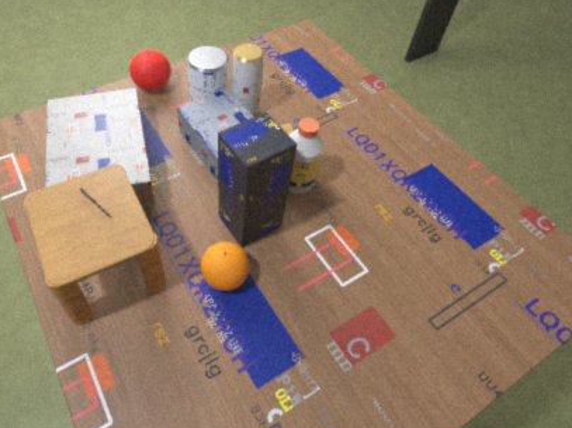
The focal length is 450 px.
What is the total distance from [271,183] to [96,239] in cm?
23.0

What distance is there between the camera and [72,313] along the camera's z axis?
551 millimetres

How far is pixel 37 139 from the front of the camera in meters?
0.752

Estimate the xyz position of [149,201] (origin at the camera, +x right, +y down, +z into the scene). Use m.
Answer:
(-0.215, -0.020, 0.692)

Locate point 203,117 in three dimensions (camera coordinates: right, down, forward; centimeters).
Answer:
(-14.1, -16.4, 74.2)

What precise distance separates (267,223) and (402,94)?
1732 mm

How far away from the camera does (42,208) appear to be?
541 millimetres

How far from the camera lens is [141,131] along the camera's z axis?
70.8 centimetres

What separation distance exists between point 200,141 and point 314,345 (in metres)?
0.360

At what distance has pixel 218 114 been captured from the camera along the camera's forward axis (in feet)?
2.461

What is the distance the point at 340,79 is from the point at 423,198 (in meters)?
0.319

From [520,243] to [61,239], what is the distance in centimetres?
66.9

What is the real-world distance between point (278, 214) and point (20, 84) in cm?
188.7

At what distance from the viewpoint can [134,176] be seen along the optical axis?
655mm

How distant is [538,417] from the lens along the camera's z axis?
1427 millimetres

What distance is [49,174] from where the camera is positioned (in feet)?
2.095

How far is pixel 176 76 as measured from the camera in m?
0.886

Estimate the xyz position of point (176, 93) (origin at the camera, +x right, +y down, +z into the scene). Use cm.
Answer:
(-21.7, -23.9, 85.7)
